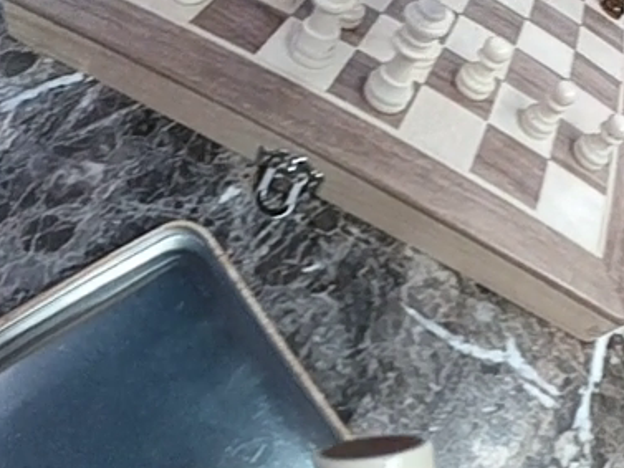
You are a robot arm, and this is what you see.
**Question:** Estimate the camera's range to the spot at x=10, y=186. In mm, please.
**Answer:** 188

**Question:** Estimate the camera's range to the spot at x=379, y=181. In mm, please.
**Answer:** 195

**Question:** Estimate the camera's range to the spot at x=604, y=65. In mm, please.
**Answer:** 268

**Question:** Estimate the camera's range to the spot at x=247, y=291. In mm, please.
**Answer:** 174

**Question:** Estimate the camera's range to the spot at x=500, y=93. In mm, please.
**Answer:** 233

**Question:** Estimate the camera's range to the spot at x=452, y=319. In mm, please.
**Answer:** 204

**Question:** 500 mm — is the spot at x=517, y=139 closer than that to the camera? (yes/no)
**Answer:** yes

